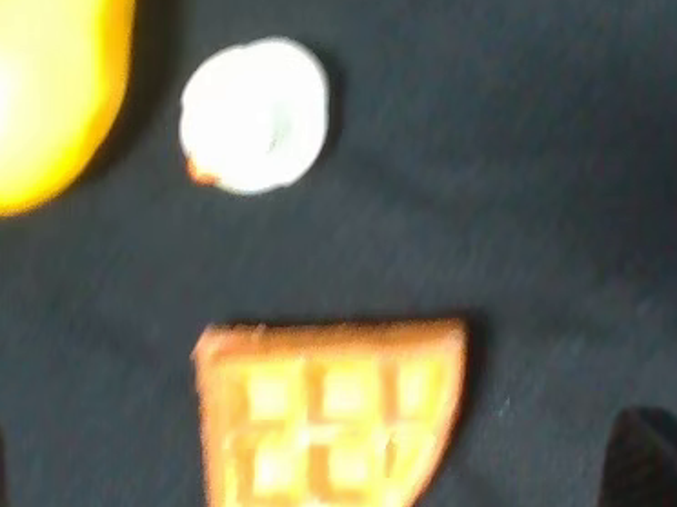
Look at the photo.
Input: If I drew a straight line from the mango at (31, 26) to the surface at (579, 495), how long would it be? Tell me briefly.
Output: 22.4 cm
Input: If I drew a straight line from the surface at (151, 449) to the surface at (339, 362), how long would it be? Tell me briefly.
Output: 7.1 cm
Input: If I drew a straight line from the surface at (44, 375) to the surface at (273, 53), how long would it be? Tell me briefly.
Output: 12.9 cm
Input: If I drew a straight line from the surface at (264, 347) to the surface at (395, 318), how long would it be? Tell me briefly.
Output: 4.7 cm
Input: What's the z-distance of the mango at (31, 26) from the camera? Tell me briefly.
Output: I'd estimate 31.1 cm.
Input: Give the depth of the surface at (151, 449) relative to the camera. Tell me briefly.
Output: Close to 35.9 cm.
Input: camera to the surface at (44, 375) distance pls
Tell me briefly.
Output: About 35.9 cm.
